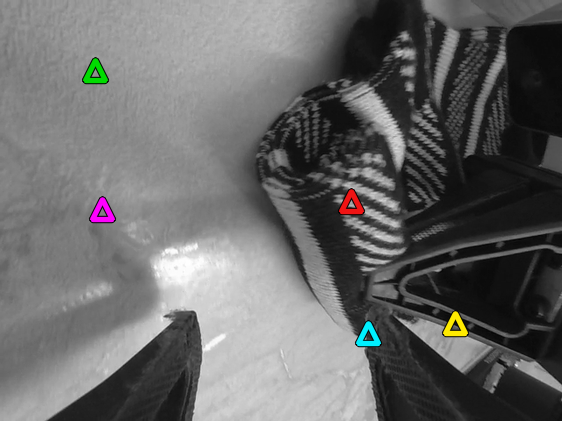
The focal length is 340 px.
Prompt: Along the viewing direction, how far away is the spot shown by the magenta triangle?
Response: approx. 8.7 cm

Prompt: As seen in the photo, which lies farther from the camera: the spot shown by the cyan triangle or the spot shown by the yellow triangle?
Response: the spot shown by the yellow triangle

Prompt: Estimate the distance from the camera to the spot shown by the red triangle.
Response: approx. 9.7 cm

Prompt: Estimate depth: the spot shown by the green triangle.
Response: approx. 7.8 cm

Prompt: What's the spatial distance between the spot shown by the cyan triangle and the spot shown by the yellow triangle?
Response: approx. 5.9 cm

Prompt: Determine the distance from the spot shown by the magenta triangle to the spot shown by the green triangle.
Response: approx. 3.3 cm

